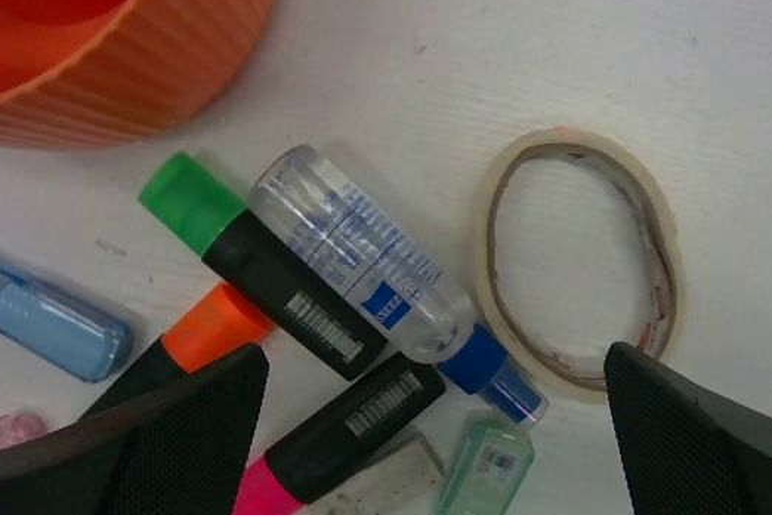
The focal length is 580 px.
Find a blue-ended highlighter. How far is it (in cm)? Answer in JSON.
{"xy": [59, 326], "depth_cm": 21.6}
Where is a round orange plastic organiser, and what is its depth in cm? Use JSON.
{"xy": [113, 36], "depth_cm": 13.0}
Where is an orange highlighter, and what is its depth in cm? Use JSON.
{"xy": [224, 321], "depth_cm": 21.6}
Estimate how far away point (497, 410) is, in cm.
23.4
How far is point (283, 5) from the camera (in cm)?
21.5
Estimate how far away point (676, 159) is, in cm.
22.2
